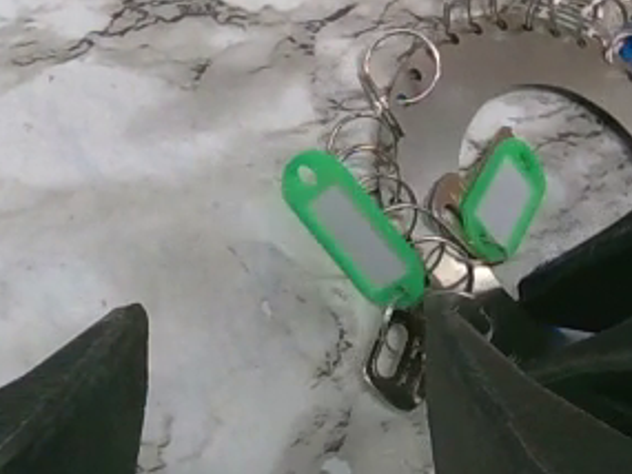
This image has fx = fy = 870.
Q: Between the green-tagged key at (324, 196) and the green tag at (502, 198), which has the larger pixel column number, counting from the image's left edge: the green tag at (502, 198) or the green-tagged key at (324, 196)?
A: the green tag
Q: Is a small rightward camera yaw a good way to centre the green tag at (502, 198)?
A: yes
